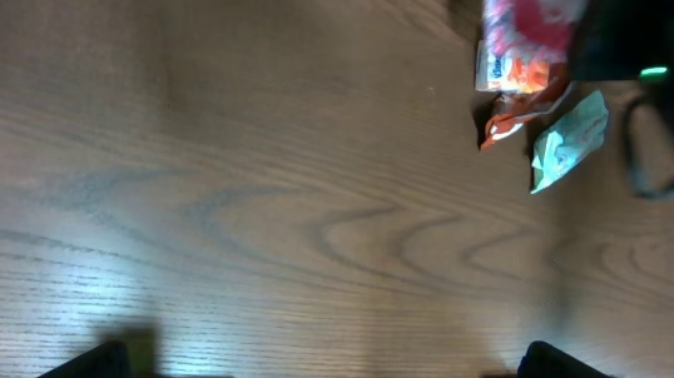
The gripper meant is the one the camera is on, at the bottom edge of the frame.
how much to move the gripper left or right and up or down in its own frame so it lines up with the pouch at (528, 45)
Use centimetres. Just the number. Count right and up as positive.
(19.8, 5.2)
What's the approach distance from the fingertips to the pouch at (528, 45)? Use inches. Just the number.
14.0
